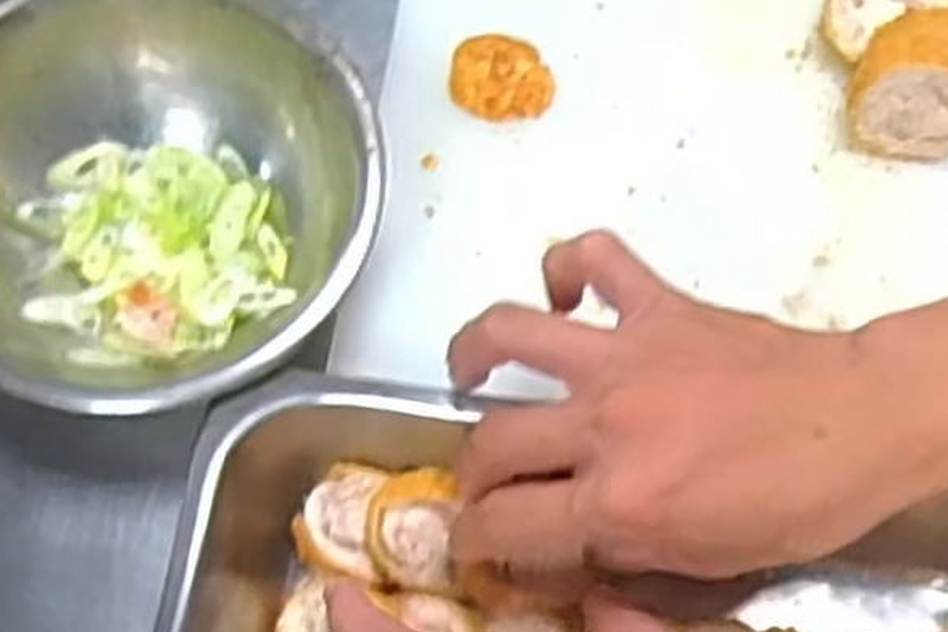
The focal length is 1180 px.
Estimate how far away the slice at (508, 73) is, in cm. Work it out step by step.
Endpoints: (447, 78), (555, 78)
Physical size ≈ 4.5 cm
Apparent size = 555 − 447 = 108 px
Depth = focal length × physical size / apparent size = 1180 × 4.5 / 108 = 49.2 cm
